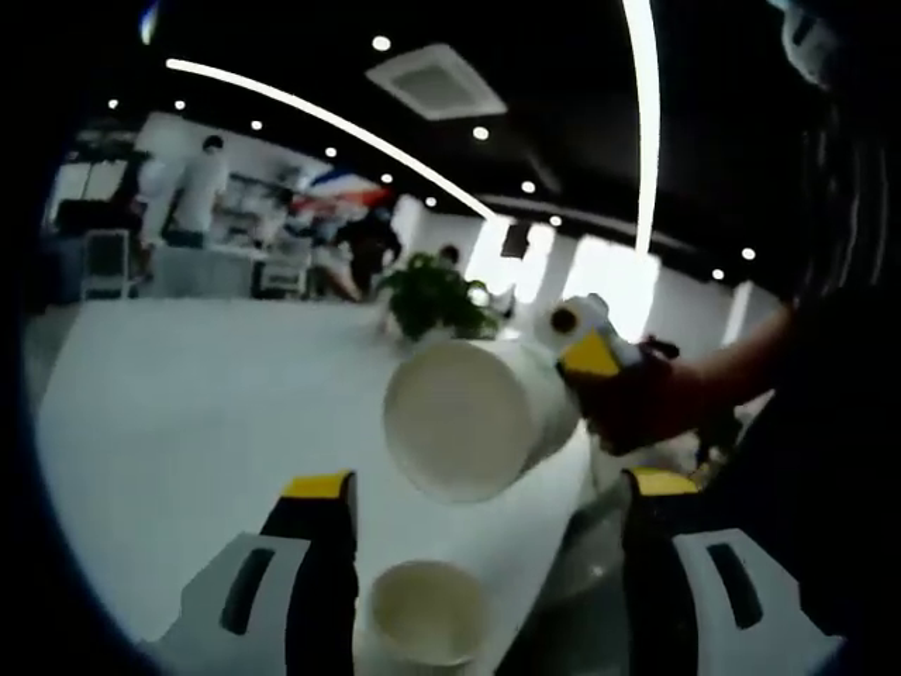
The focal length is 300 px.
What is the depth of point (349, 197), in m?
4.736
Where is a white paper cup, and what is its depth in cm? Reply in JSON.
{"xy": [476, 409], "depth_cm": 9.2}
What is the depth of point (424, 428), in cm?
9.4
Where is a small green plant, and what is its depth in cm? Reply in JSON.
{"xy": [430, 295], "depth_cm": 81.0}
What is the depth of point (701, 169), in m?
2.086
